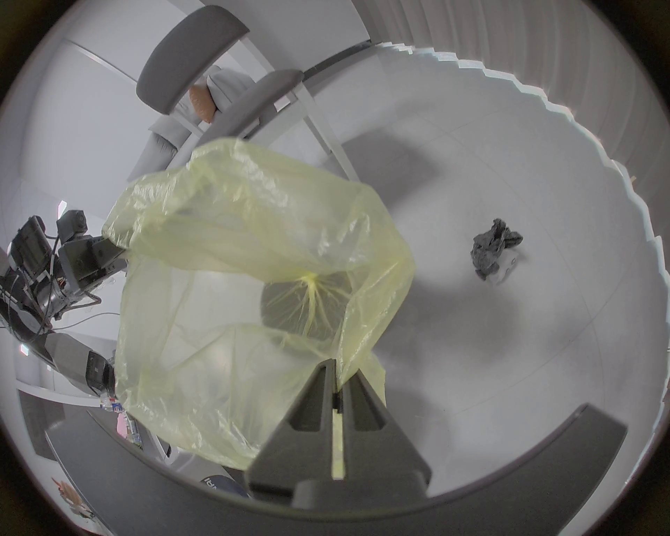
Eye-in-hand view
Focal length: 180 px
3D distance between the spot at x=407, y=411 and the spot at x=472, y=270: 0.406 m
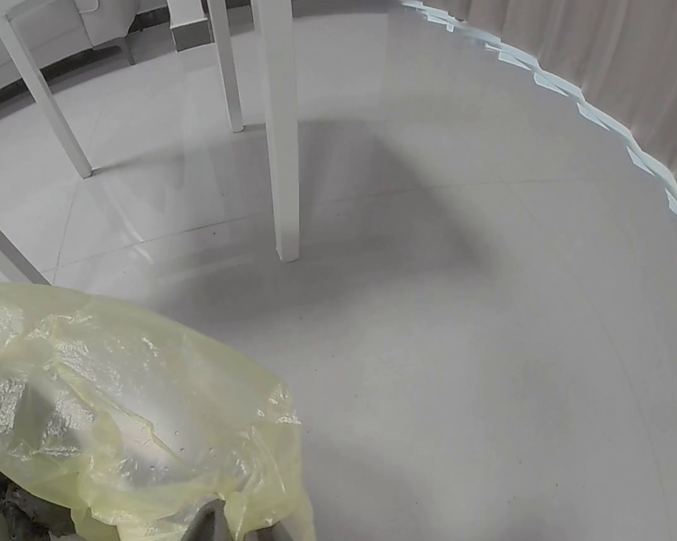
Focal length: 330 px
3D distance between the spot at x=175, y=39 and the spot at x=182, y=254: 1.081 m
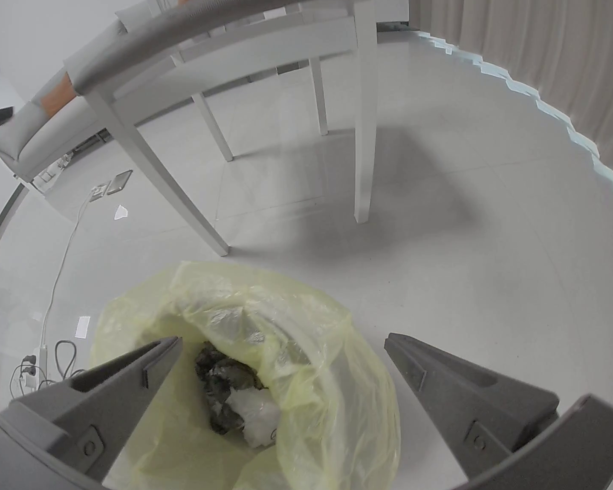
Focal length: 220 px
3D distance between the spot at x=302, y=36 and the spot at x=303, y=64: 1.269 m
